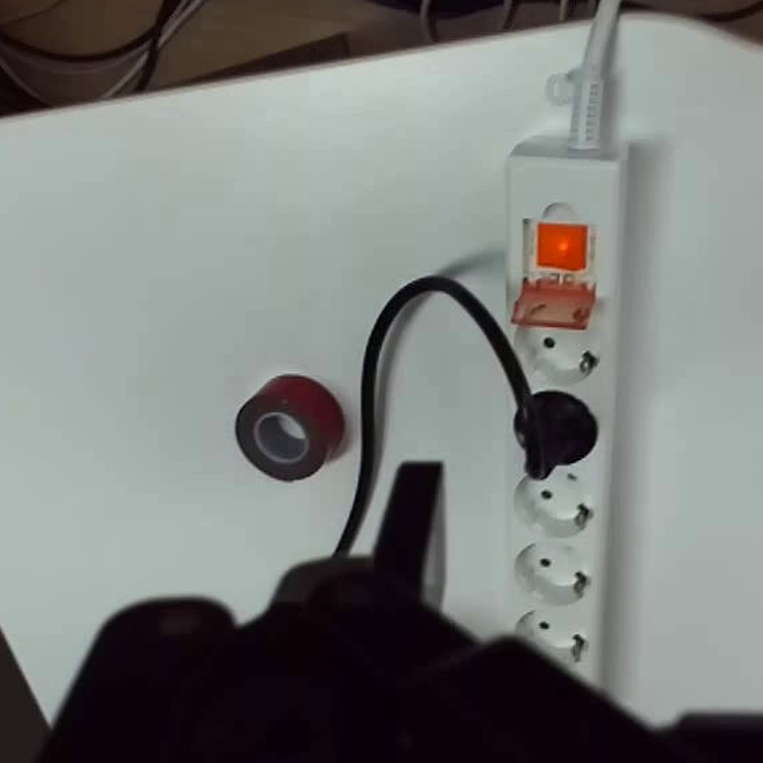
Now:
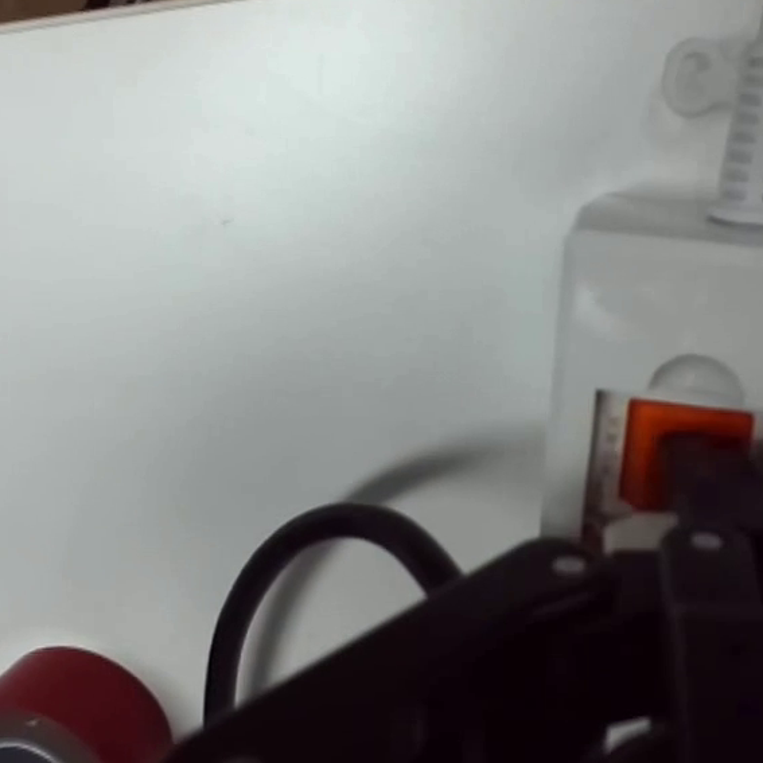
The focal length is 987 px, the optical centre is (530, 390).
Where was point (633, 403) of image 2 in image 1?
[538, 224]
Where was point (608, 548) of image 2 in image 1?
[532, 284]
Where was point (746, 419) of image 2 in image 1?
[582, 227]
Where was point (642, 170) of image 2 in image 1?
[544, 127]
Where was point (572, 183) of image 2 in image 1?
[515, 134]
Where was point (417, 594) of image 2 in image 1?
[458, 331]
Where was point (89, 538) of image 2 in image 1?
[299, 316]
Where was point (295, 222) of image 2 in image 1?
[394, 157]
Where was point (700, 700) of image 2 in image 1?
on the gripper
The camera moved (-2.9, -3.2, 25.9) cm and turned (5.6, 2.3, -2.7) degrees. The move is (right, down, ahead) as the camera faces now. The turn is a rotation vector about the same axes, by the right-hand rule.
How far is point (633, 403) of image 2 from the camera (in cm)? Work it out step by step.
Match in image 1: (538, 224)
Lens distortion: small
Corrected for the turn = (538, 224) rotated by (-5.6, -2.3, 2.7) degrees = (504, 321)
Shift in x = 504 - 633 = -129 px
Pixels from centre = 504 - 530 = -26 px
Depth = (focal length * move right - pixels from centre * move ahead) / shift = (987 * (-2.9) - (-26) * 25.9) / (-129) = (-2862.3 - (-673.4)) / (-129) = -2188.9 / (-129) = 17.0 cm
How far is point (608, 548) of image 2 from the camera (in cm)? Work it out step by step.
Match in image 1: (532, 284)
Lens distortion: small
Corrected for the turn = (532, 284) rotated by (-5.6, -2.3, 2.7) degrees = (495, 380)
Shift in y = 380 - 548 = -168 px
Pixels from centre = 380 - 390 = -10 px
Depth = (focal length * move down - pixels from centre * move ahead) / shift = (987 * (-3.2) - (-10) * 25.9) / (-168) = (-3158.4 - (-259)) / (-168) = -2899.4 / (-168) = 17.3 cm
